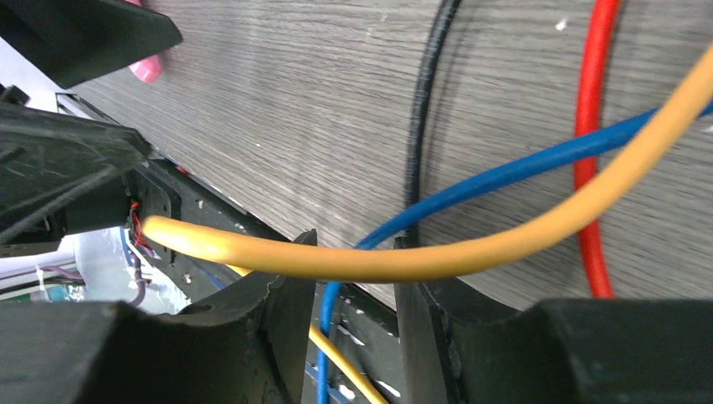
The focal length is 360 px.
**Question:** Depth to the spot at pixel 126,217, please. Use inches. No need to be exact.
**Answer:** 14 in, roughly.

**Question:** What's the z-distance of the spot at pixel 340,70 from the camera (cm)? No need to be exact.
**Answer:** Looks like 17 cm.

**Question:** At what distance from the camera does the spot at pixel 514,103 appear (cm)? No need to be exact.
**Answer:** It's 12 cm away.

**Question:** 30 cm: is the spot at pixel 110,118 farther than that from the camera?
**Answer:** Yep

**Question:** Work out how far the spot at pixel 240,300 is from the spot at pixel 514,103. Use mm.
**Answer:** It comes to 106 mm.

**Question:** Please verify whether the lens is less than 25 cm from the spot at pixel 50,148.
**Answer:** Yep

